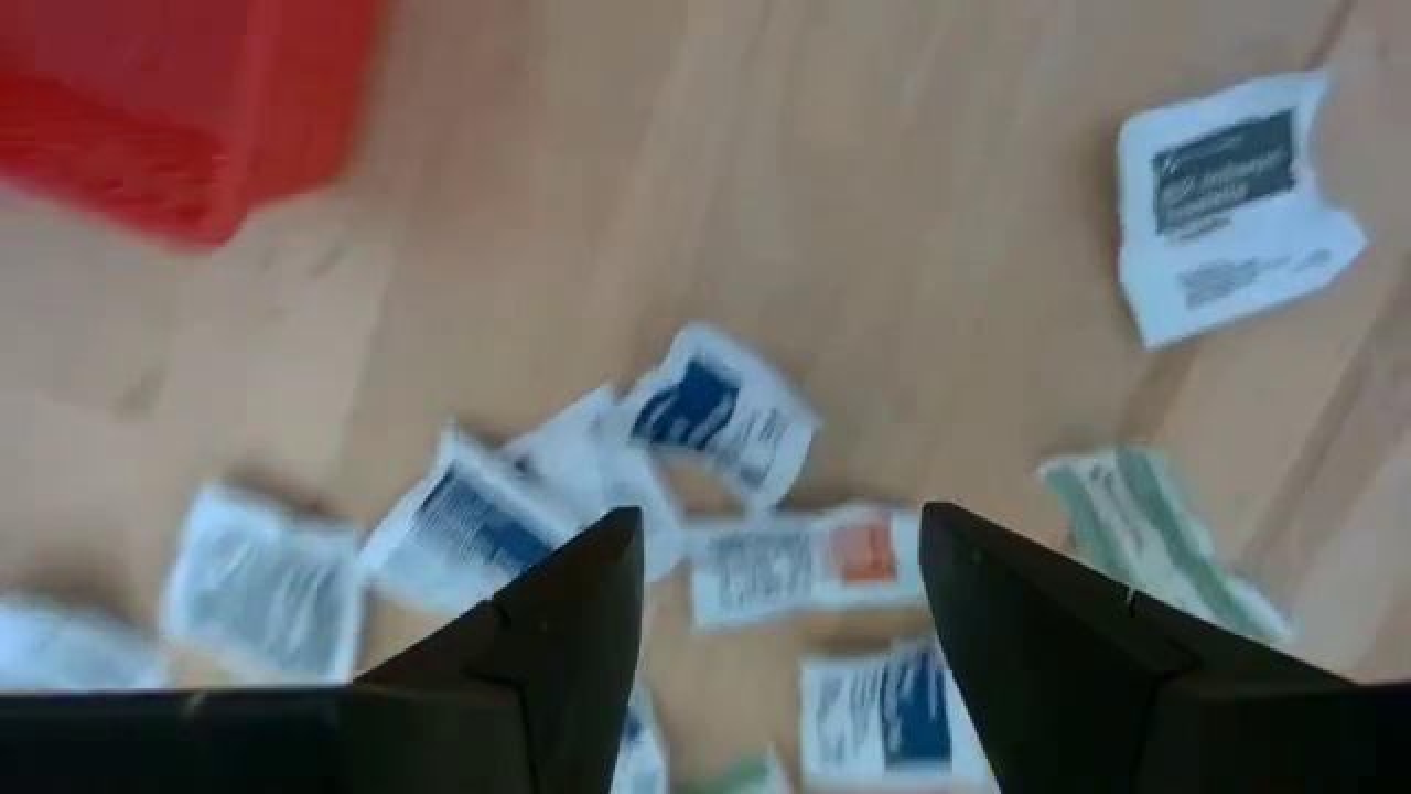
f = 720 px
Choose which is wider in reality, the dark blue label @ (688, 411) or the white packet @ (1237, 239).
The white packet.
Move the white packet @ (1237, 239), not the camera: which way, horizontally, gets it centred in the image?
Left.
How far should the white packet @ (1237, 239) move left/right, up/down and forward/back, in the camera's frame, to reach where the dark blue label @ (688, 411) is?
0.131 m to the left / 0.041 m down / 0.010 m forward.
